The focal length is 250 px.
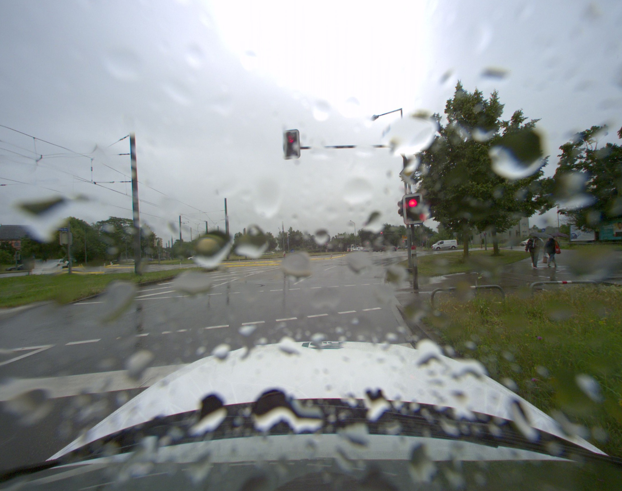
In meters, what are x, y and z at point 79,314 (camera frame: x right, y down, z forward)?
(-7.33, 2.17, 8.19)

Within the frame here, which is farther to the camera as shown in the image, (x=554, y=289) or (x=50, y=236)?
(x=50, y=236)

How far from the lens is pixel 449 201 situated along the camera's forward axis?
15.1 m

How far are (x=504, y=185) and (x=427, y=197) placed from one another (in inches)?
212

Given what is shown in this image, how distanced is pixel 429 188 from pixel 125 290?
16.5m

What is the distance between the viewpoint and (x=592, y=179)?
3448 centimetres

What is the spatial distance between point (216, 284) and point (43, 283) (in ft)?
40.2

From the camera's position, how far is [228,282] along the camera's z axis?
11.7m

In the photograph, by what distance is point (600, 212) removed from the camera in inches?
1214

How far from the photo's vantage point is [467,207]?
56.5 feet

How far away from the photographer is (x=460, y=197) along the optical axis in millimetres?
14235

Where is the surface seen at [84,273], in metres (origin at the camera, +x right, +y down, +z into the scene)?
(-19.96, 2.41, 22.72)

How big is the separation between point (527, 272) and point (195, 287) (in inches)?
543

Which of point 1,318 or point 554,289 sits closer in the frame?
point 554,289

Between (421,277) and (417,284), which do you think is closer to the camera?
(417,284)

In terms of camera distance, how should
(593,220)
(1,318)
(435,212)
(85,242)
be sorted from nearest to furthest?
(1,318), (435,212), (593,220), (85,242)

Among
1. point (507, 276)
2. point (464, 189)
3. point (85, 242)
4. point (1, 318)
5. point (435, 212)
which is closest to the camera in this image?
point (1, 318)

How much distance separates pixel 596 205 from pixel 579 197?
8.20ft

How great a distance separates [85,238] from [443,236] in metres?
95.8

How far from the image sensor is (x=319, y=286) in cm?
957

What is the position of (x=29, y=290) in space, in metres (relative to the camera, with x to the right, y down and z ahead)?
(-12.76, 2.05, 11.80)

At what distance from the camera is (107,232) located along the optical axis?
240ft

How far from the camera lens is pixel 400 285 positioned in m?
9.19
